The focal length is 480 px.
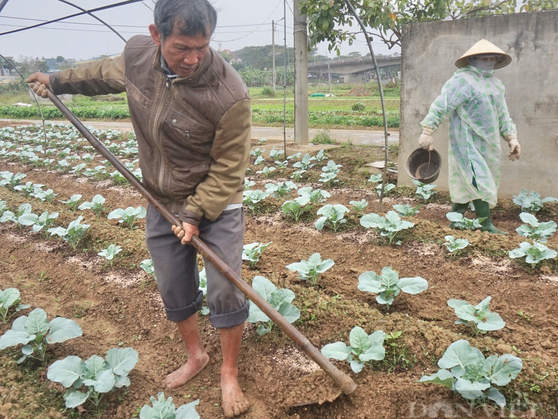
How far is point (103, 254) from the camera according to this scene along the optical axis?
4013mm

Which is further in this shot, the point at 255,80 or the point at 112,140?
the point at 255,80

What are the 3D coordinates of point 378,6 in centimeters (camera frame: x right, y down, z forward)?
(137, -277, 652)

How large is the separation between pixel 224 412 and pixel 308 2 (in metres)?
6.36

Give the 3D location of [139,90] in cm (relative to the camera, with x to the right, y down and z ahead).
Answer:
(-58, -50, 202)

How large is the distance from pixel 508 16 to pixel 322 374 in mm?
4339

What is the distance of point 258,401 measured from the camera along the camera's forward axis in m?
2.29

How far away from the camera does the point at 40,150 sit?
10580 millimetres

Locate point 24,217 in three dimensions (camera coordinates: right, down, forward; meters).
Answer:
(-2.43, 0.08, 4.62)

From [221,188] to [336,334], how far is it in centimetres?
121

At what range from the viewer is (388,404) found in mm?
2136

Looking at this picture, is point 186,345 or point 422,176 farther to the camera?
point 422,176

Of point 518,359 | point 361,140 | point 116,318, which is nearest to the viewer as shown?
point 518,359

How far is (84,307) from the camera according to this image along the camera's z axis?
333 centimetres

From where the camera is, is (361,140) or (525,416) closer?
(525,416)

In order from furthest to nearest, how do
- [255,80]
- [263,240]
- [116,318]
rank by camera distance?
1. [255,80]
2. [263,240]
3. [116,318]

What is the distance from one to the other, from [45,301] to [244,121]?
2.40 metres

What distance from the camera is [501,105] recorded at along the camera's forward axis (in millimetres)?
4166

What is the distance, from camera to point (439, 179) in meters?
5.58

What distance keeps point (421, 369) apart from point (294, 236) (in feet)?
7.21

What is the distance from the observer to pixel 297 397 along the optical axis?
224cm

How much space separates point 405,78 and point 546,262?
298cm

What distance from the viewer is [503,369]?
6.62 feet
